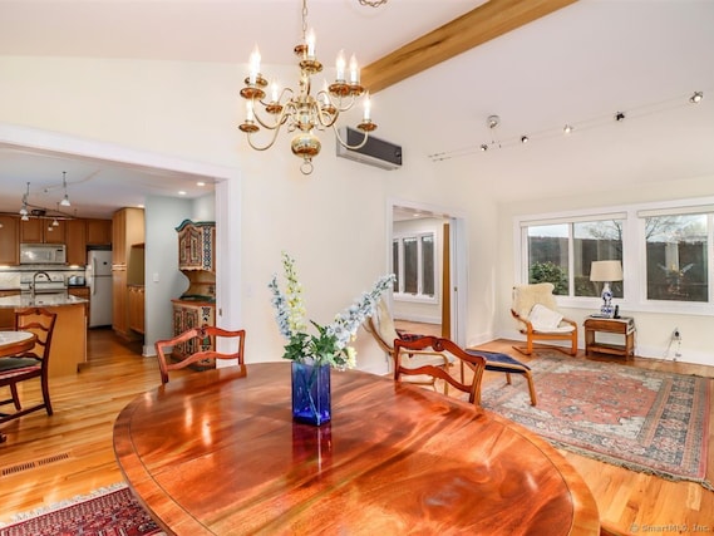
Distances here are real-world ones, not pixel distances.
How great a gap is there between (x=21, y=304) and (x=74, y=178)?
160cm

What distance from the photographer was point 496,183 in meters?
6.23

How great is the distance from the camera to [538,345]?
612cm

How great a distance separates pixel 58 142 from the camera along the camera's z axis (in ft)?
7.09

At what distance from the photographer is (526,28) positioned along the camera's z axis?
9.83 ft

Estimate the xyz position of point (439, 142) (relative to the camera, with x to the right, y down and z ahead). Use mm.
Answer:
(1056, -1617, 4879)

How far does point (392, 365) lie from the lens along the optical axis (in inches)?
173

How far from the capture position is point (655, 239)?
5.47 m

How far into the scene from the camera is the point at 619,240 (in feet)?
18.8

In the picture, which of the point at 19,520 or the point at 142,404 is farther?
the point at 19,520

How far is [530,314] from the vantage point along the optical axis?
5.82 m

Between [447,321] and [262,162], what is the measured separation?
451 centimetres

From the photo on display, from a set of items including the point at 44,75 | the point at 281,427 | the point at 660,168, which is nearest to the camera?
the point at 281,427

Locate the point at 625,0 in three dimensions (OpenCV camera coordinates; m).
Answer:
(1.84, -1.84, 2.66)

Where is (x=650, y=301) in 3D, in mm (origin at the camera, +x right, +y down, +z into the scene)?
(4140, 480, 5488)

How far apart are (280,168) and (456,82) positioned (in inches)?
78.5

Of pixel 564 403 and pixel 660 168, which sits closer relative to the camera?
pixel 564 403

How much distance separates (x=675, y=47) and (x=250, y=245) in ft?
12.3

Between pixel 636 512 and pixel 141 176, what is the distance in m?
5.15

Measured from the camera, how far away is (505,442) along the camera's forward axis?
1131 millimetres

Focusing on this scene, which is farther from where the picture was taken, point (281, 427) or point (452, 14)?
point (452, 14)

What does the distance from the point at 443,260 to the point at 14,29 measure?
241 inches

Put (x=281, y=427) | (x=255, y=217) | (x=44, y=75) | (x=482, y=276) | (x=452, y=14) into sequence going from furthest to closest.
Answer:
(x=482, y=276)
(x=255, y=217)
(x=452, y=14)
(x=44, y=75)
(x=281, y=427)
